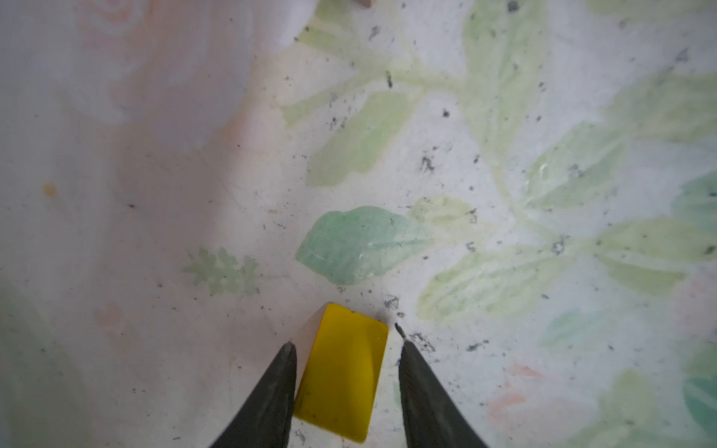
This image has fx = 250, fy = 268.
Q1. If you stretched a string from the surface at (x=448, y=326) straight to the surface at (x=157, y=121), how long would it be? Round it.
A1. 14 cm.

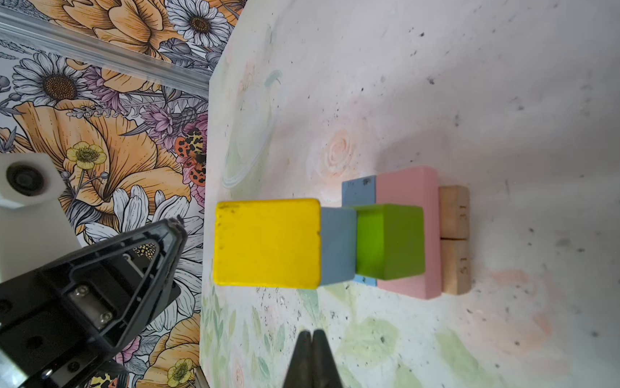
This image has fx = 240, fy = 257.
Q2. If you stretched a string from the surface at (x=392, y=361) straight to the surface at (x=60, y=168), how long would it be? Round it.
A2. 72 cm.

